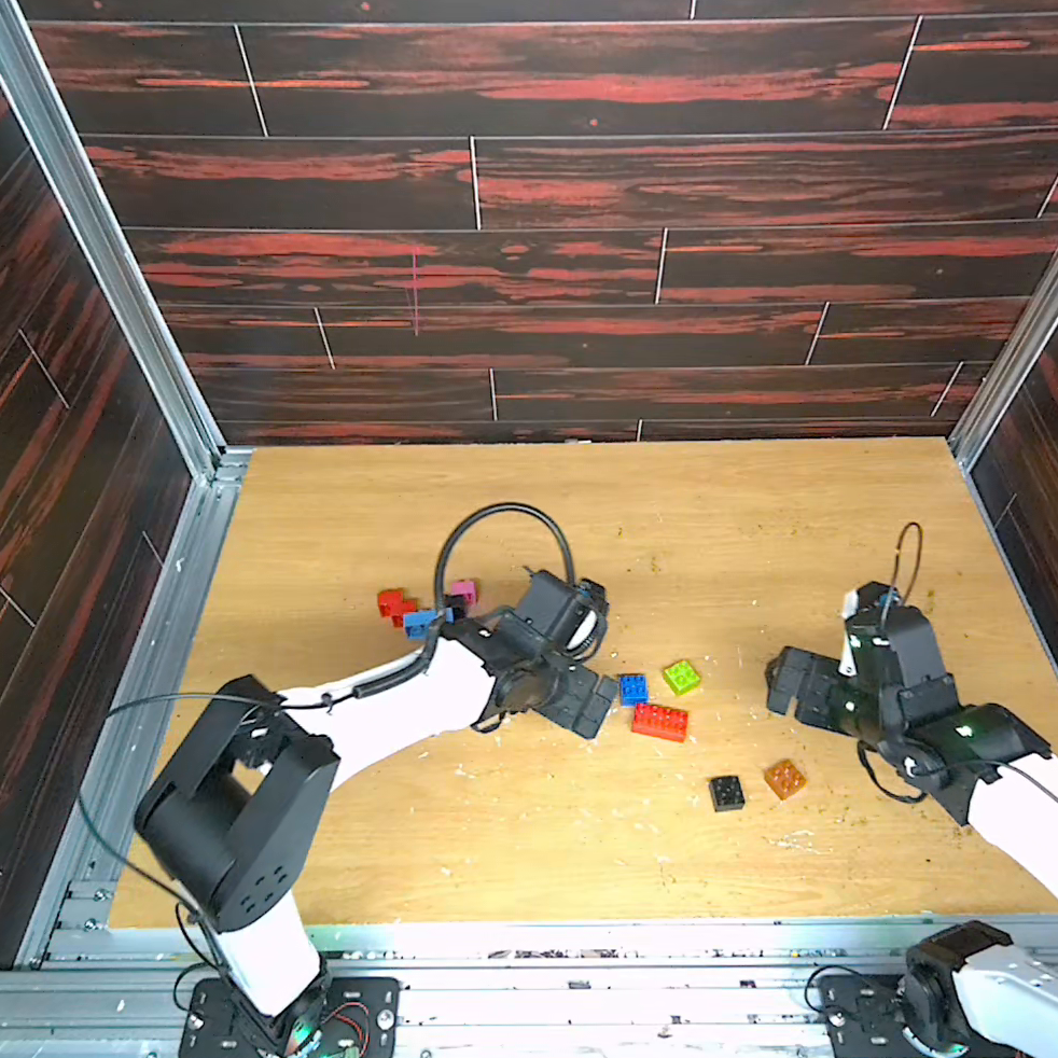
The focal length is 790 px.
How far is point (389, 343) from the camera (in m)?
1.091
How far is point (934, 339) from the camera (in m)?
1.097
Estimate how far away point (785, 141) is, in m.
0.865
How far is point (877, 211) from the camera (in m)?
0.944
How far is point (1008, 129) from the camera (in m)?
0.867
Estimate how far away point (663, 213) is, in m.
0.935
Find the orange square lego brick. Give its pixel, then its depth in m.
(782, 778), 0.890 m
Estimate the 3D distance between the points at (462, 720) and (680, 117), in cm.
66.6
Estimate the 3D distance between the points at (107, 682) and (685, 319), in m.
0.885
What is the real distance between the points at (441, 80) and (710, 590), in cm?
70.4
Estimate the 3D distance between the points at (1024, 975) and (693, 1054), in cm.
30.3
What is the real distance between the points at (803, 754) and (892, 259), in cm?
61.4
